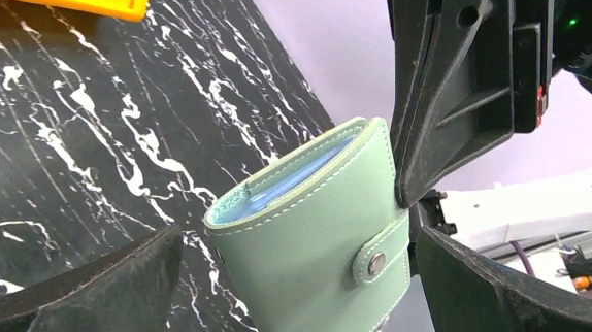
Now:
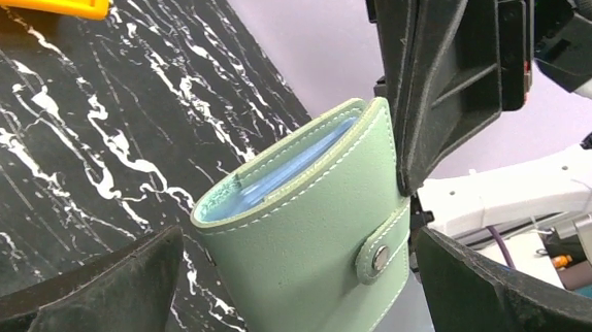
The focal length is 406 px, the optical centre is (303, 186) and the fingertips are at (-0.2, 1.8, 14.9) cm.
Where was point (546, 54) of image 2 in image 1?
[585, 69]
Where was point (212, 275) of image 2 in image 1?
[226, 274]
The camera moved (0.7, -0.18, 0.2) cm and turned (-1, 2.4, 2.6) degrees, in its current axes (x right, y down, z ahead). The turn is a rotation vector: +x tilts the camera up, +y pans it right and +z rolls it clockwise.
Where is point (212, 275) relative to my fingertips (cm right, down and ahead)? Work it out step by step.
In image 1: (226, 274)
Lens distortion: small
Corrected for the turn = (226, 274) rotated by (1, -2.4, -2.6) degrees = (213, 271)
Shift in y = 271 − 275 = -4 px, too small to triangulate
Depth ≈ 36.3 cm
Right of the camera = (x − centre x) × depth / focal length = (212 − 303) × 36.3 / 406 = -8.1 cm
Down from the camera = (y − centre y) × depth / focal length = (275 − 186) × 36.3 / 406 = 8.0 cm
From the fingertips = (right, down, depth) − fingertips = (-8.1, 8.0, 36.3) − (-0.2, 1.8, 14.9) = (-7.9, 6.2, 21.4) cm
Between the fingers? no
